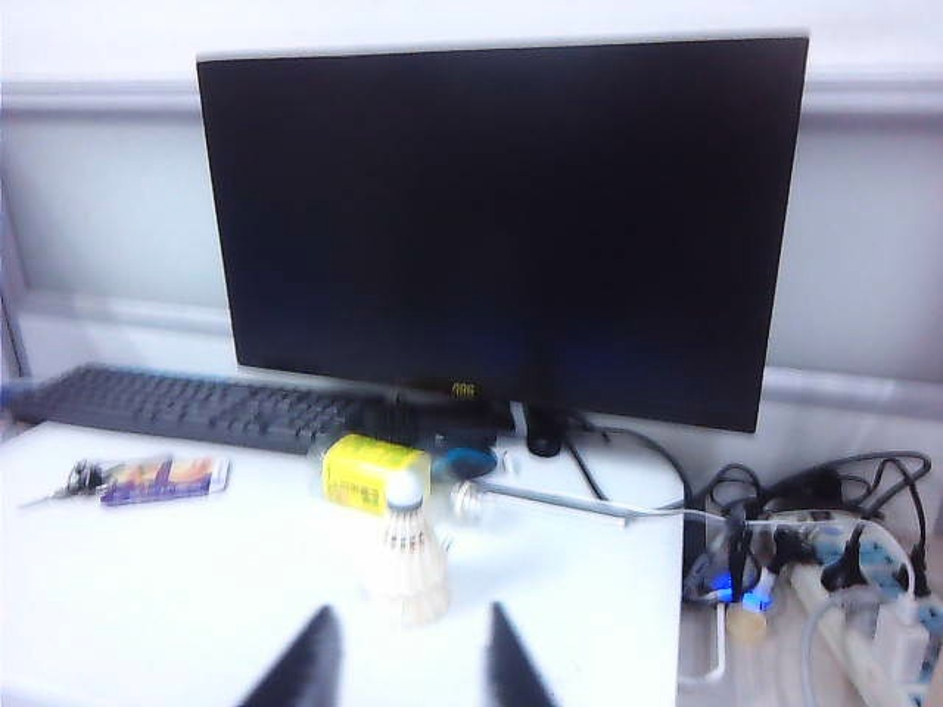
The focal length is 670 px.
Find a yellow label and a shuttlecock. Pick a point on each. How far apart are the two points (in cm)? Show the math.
Yellow label: at (361, 463), depth ~ 60.4 cm
Shuttlecock: at (407, 582), depth ~ 47.8 cm
Offset in the image plane ~ 8.4 cm
Depth offset = 60.4 - 47.8 = 12.6 cm
Distance = sqrt(offset in the image plane**2 + depth offset**2) = sqrt(8.4**2 + 12.6**2) = 15.1 cm
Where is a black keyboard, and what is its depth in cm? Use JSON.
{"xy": [276, 419], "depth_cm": 74.9}
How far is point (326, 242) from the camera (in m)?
0.663
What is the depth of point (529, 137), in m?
0.563
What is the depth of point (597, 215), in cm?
56.6
